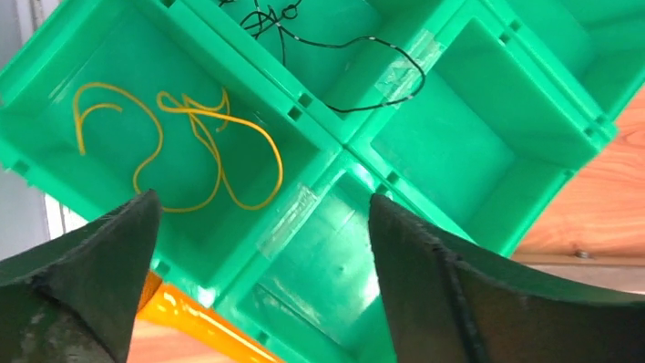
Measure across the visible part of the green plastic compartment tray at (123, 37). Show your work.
Real size ~ 17.8 cm
Edge pixels: (36, 32), (268, 231)
Size in pixels = sqrt((268 - 36)**2 + (231 - 32)**2) = 306 px
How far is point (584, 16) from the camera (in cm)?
32.5
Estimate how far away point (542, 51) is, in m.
0.244
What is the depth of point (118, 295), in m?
0.108
